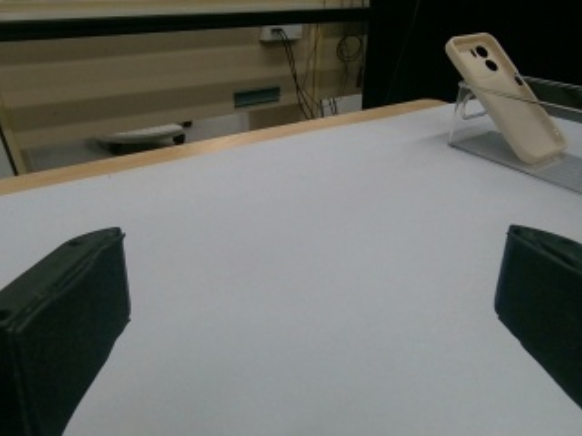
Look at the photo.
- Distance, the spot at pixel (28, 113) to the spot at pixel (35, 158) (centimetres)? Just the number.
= 25.2
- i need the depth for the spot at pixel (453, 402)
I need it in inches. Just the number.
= 7.4
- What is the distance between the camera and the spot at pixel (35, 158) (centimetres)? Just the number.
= 139.3
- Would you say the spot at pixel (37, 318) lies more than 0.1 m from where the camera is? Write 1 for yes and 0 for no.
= 0
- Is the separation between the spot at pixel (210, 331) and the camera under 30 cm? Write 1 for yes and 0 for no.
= 1
